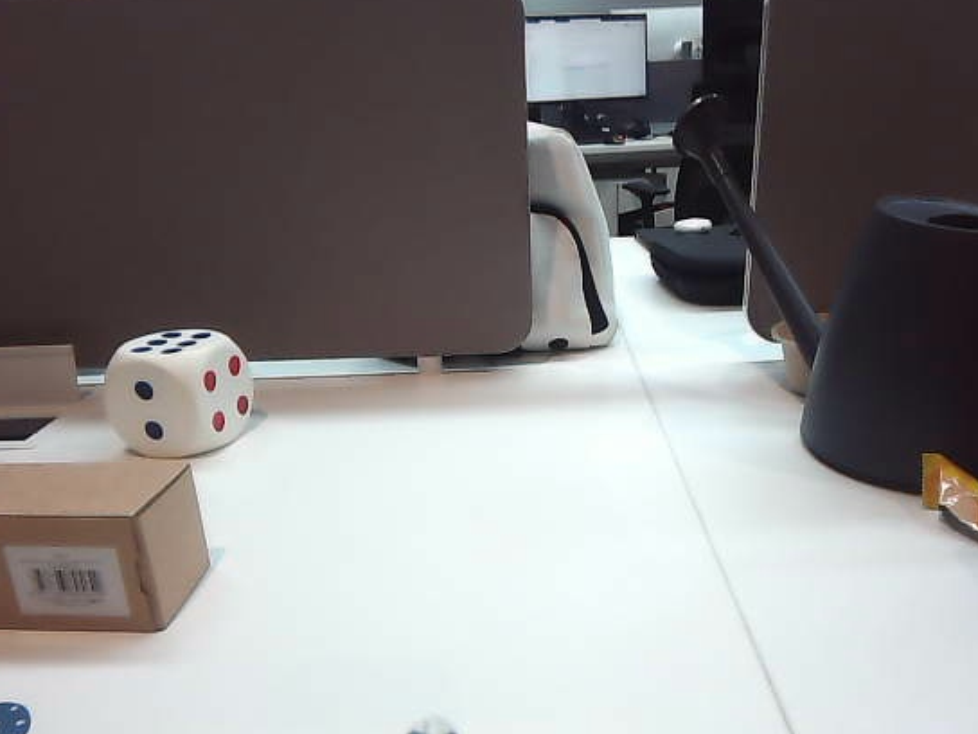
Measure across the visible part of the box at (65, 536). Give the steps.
True span ≈ 8.8 cm
Opposite edges: (65, 465), (65, 628)
Span in the image = 628 - 465 = 163 px
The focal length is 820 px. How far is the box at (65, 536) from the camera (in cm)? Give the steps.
Depth = focal length × true span / span in the image = 820 × 8.8 / 163 = 44.3 cm
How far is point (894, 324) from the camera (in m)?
0.516
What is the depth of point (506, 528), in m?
0.507
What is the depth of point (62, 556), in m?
0.411
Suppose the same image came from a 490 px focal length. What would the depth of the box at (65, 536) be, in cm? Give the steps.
Depth = focal length × true span / span in the image = 490 × 8.8 / 163 = 26.5 cm
